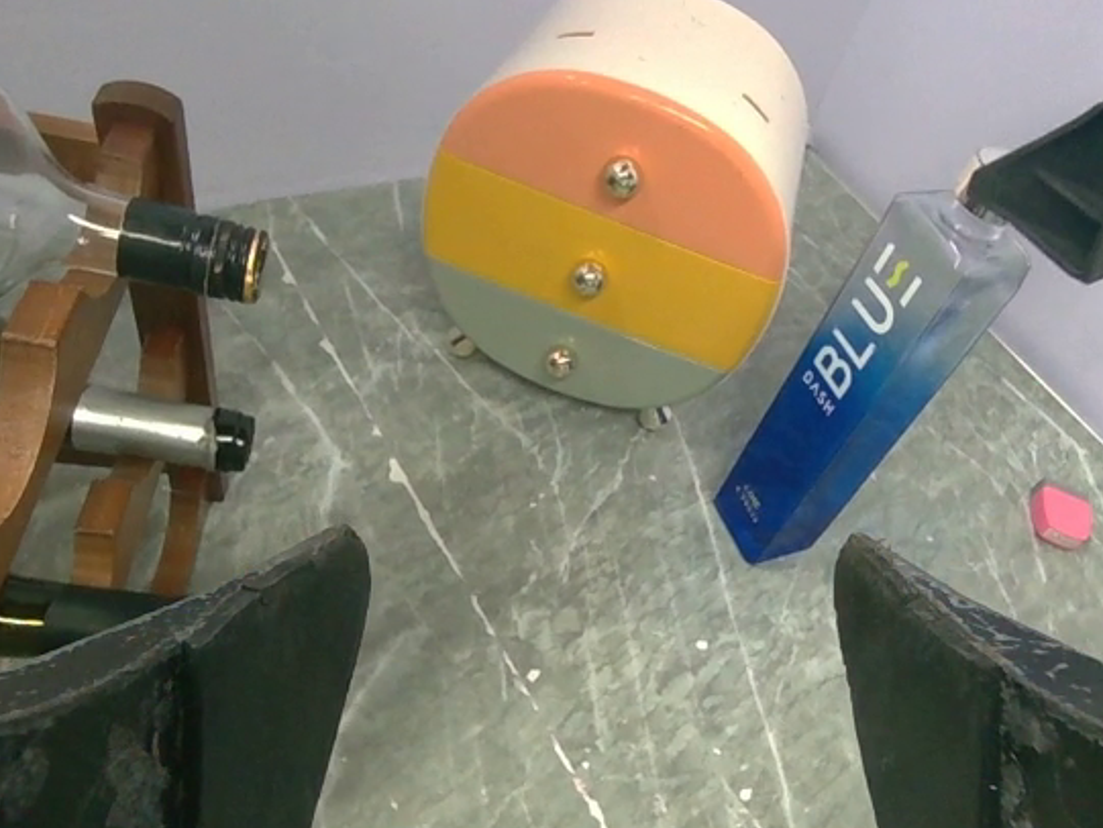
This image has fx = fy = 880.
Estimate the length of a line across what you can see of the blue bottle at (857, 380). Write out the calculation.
Real size ≈ 7.4 cm
Endpoints: (803, 348), (915, 415)
Apparent size = √((915 − 803)² + (415 − 348)²) = 131 px
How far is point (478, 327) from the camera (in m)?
0.611
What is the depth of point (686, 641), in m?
0.564
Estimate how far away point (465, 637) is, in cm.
52.5
